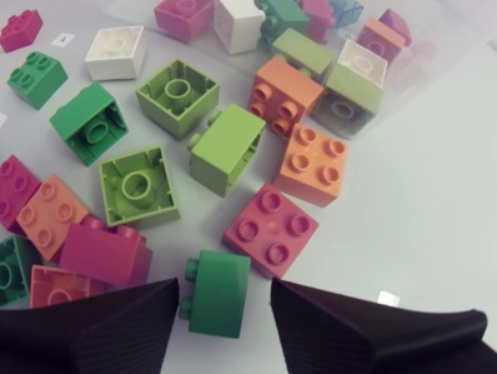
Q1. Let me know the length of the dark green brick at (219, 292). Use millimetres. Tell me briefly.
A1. My estimate is 31 mm.

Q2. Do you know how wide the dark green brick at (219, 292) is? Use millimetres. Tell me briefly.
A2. My estimate is 19 mm.

